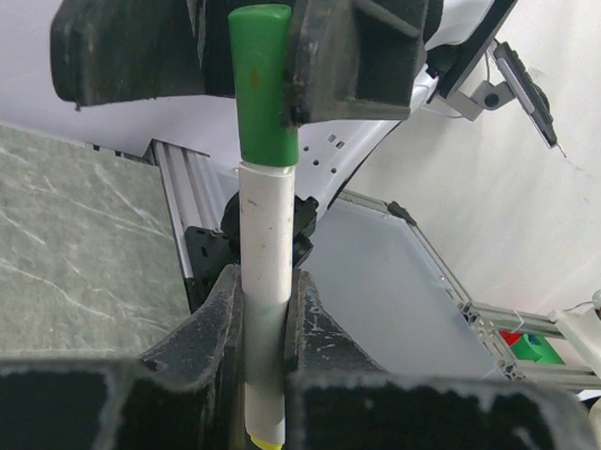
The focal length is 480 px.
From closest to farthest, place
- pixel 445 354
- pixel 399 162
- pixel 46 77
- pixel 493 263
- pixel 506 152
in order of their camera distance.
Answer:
pixel 46 77 → pixel 445 354 → pixel 399 162 → pixel 506 152 → pixel 493 263

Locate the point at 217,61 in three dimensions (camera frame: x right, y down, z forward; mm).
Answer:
(-25, -49, 144)

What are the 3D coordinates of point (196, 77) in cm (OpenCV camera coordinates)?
(-2.8, -4.0, 12.9)

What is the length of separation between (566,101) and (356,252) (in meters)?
0.883

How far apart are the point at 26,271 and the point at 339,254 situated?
0.444 m

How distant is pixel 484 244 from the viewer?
5.366ft

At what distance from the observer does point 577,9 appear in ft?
3.464

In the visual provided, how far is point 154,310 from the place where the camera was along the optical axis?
0.465m

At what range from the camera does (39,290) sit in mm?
413

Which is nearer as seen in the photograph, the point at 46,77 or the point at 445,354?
the point at 46,77

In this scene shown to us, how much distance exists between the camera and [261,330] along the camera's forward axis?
0.106 m

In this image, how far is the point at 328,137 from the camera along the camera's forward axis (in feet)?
1.526

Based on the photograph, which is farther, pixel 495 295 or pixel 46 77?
pixel 495 295

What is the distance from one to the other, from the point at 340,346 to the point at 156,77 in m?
0.068

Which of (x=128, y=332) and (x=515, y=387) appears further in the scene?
(x=128, y=332)

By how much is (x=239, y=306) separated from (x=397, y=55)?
0.268ft

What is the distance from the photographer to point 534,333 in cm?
90.7

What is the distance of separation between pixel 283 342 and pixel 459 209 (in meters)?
1.425

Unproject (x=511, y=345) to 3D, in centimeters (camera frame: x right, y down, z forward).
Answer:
(37.2, 21.3, 85.0)

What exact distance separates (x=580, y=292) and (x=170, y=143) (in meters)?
2.223

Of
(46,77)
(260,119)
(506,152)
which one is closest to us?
(260,119)

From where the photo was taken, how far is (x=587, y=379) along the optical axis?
33.68 inches

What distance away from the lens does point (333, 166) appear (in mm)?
456
